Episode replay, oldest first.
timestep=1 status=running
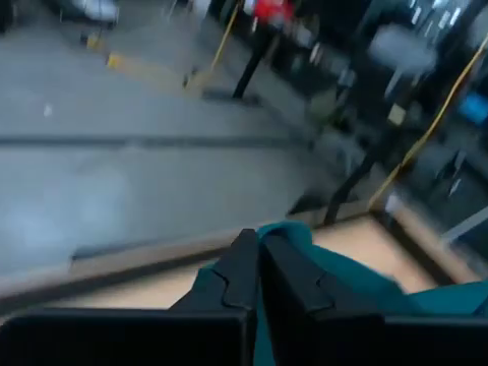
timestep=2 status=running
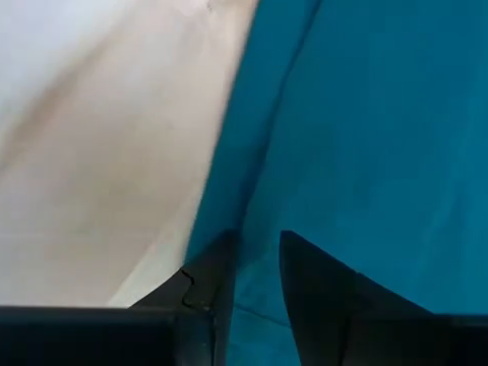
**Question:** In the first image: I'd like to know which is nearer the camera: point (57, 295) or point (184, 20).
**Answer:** point (57, 295)

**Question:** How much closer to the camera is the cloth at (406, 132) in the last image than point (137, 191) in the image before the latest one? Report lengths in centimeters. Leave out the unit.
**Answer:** 146

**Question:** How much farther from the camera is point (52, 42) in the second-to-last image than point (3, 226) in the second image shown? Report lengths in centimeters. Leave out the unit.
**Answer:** 218

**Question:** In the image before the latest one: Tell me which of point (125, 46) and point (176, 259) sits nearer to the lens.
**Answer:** point (176, 259)

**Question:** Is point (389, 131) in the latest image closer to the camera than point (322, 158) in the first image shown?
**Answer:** yes

